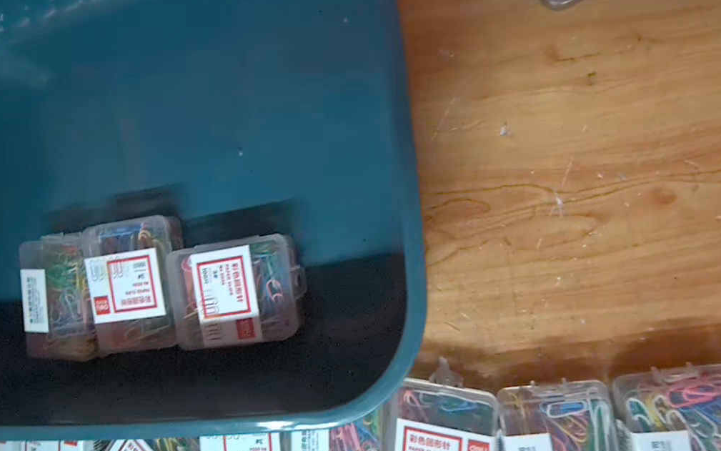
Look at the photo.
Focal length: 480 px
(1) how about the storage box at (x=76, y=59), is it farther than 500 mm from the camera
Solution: Nope.
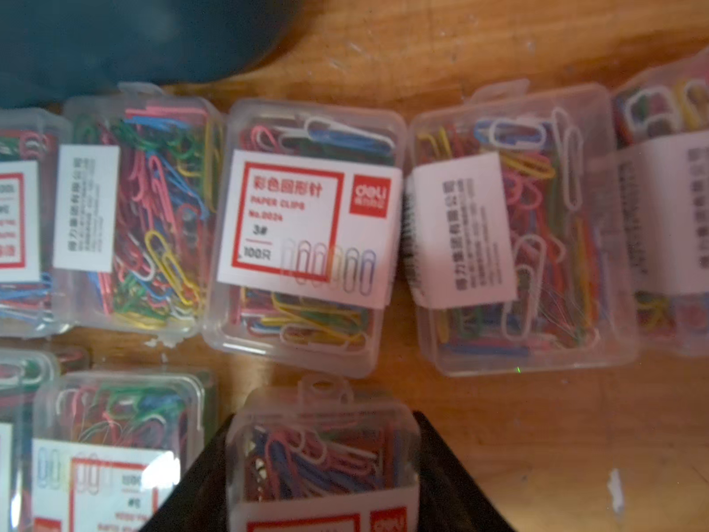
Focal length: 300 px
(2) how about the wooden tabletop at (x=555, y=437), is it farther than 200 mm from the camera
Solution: Nope.
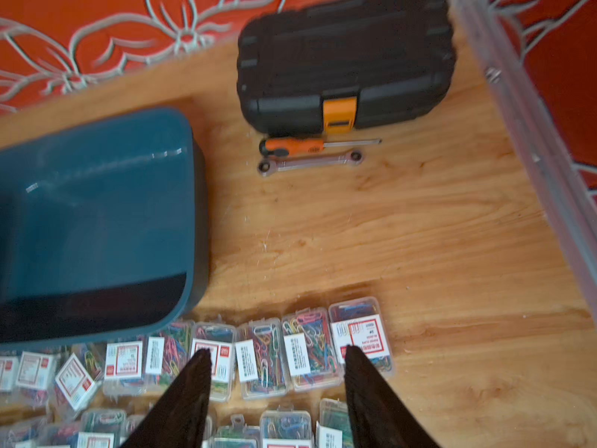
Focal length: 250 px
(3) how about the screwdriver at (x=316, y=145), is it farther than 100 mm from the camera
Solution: Yep.
